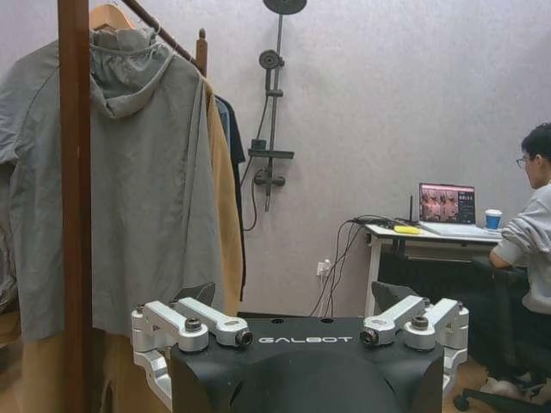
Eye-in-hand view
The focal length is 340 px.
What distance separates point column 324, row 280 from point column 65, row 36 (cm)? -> Around 188.2 cm.
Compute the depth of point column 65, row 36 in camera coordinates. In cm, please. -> 61.3 cm.
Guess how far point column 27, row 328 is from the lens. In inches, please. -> 29.4 in.
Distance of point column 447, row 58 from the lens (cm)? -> It's roughly 203.7 cm from the lens.
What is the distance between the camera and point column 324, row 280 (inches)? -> The depth is 86.1 in.
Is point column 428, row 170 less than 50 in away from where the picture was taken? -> no
